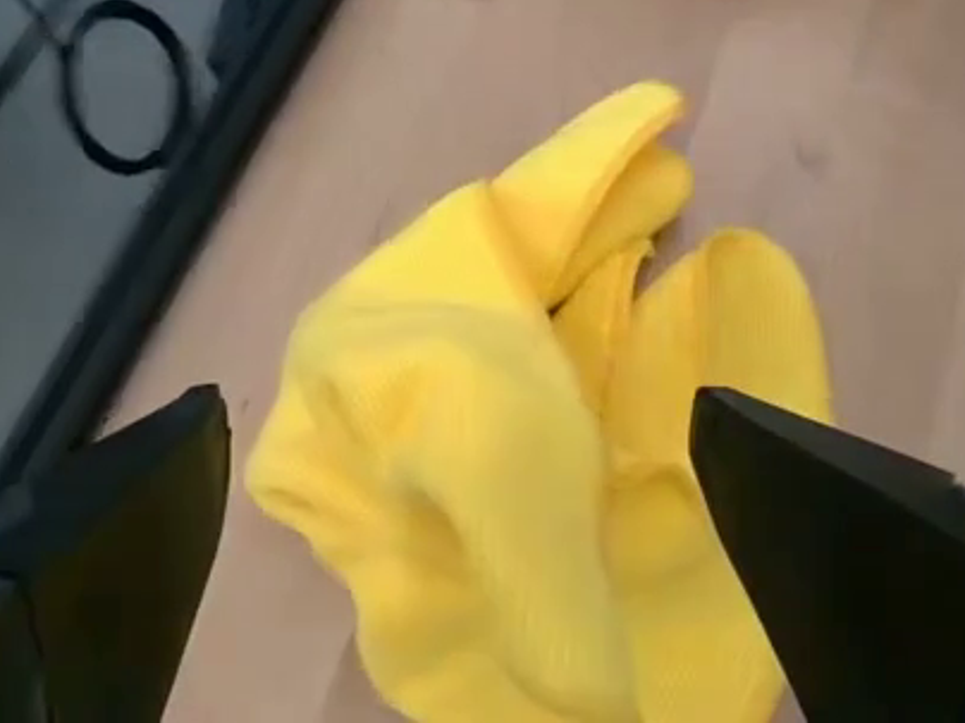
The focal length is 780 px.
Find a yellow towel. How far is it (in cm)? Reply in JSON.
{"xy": [471, 464], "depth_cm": 14.9}
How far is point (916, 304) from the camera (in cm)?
24.2
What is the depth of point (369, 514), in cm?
19.7
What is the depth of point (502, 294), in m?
0.209
